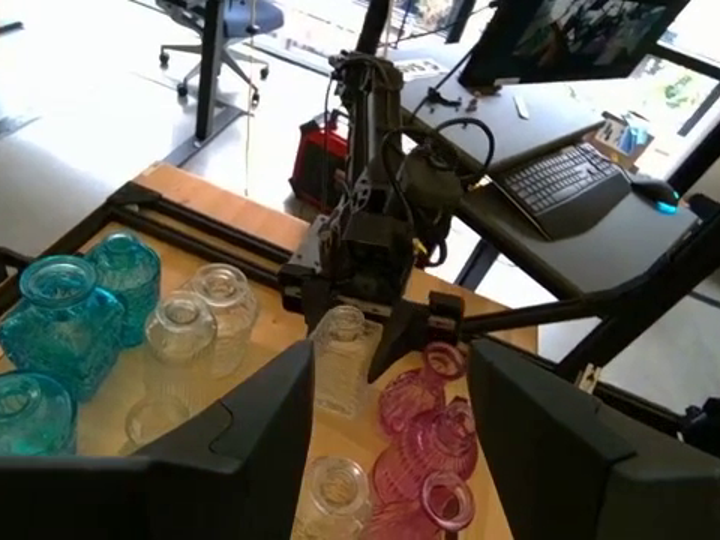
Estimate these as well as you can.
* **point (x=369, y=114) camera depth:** 0.545 metres
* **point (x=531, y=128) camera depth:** 1.097 metres
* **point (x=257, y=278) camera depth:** 0.732 metres
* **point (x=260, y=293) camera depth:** 0.725 metres
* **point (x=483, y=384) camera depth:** 0.096 metres
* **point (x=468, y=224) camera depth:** 0.959 metres
